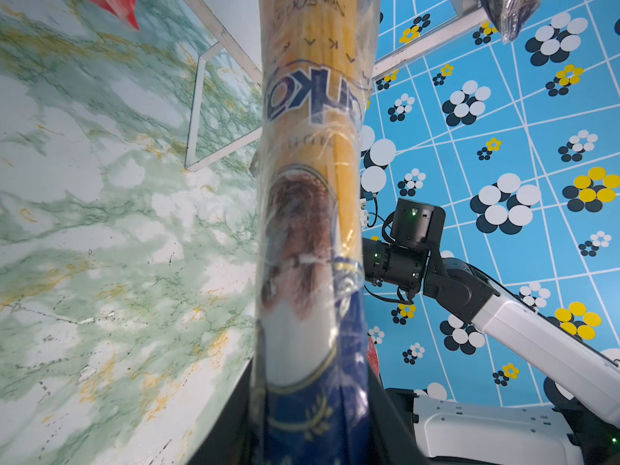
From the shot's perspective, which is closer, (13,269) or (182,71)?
(13,269)

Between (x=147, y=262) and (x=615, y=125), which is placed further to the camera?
(x=615, y=125)

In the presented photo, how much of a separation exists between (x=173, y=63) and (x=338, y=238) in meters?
0.408

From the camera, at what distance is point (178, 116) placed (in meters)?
0.336

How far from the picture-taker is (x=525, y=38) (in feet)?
2.037

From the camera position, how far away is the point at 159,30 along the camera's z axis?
1.111 ft

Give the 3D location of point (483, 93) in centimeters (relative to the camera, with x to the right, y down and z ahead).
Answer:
(45.2, -33.8, 66.2)

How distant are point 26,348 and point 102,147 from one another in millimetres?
164

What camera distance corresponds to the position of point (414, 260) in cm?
38.6

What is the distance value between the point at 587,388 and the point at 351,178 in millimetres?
451

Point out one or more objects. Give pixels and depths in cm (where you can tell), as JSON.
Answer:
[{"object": "gold-labelled bag", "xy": [311, 193]}, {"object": "red-ended bag", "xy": [121, 10]}, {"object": "flowered blue wall", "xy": [522, 129], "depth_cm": 62.7}, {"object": "marbled tabletop", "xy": [59, 249], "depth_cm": 20.4}, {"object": "shelf", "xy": [196, 112], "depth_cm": 36.6}]

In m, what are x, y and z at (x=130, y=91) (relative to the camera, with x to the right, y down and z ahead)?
(-0.204, -0.150, 0.283)

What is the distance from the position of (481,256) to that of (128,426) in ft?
2.435

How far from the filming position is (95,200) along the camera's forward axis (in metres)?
0.232

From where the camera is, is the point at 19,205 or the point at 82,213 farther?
the point at 82,213

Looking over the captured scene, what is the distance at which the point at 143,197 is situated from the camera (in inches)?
10.71

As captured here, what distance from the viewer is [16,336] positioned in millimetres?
176

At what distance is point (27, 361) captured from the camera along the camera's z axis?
179 millimetres
